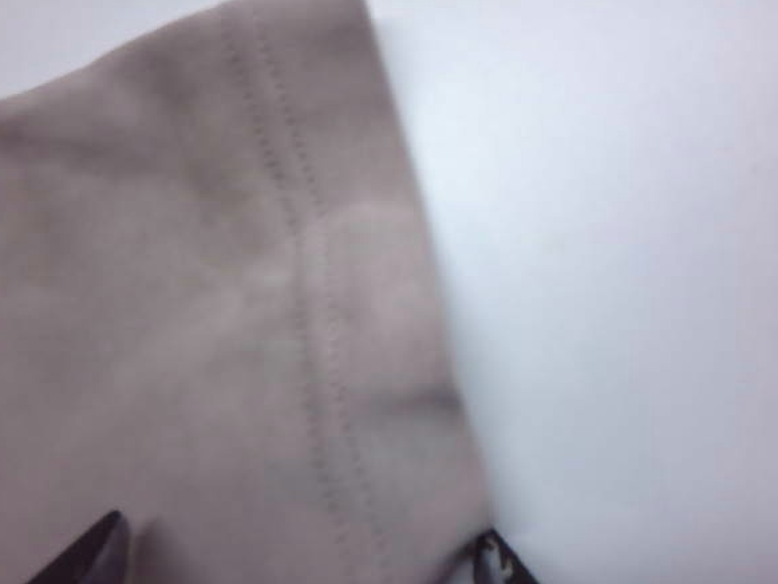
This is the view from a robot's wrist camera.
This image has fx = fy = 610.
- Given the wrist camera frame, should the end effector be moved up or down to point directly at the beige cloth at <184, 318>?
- Up, in the camera frame.
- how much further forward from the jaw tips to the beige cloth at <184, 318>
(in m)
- 0.038 m from the fingertips.
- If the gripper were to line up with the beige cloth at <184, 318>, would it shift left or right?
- I'd say left.
